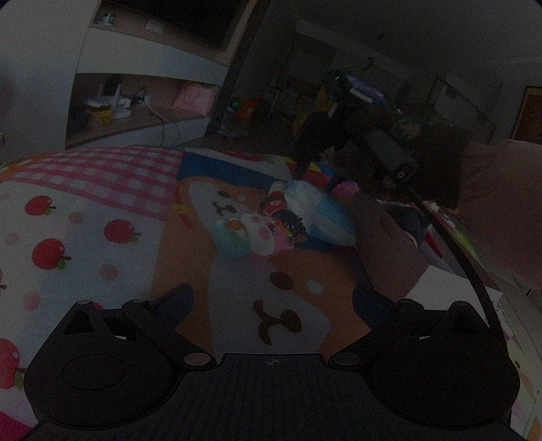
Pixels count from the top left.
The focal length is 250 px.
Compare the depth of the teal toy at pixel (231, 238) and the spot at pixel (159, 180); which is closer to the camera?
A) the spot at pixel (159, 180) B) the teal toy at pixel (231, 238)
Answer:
B)
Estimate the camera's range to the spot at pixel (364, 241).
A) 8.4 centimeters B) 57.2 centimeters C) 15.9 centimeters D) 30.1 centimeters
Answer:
D)
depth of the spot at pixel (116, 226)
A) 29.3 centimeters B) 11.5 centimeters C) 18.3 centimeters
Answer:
C)
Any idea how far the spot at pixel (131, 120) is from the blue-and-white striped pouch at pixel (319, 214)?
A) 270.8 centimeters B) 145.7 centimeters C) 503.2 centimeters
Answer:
B)
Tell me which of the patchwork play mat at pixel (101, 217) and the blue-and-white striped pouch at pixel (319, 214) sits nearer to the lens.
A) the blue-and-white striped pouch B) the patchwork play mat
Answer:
B)
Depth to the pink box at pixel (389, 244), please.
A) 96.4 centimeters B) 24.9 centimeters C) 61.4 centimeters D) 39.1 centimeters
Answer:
B)
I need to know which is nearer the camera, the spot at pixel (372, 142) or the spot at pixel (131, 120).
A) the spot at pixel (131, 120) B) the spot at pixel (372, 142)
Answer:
B)
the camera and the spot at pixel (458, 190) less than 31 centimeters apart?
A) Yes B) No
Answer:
A)
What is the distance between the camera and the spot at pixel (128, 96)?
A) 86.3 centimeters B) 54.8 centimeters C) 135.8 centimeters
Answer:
C)
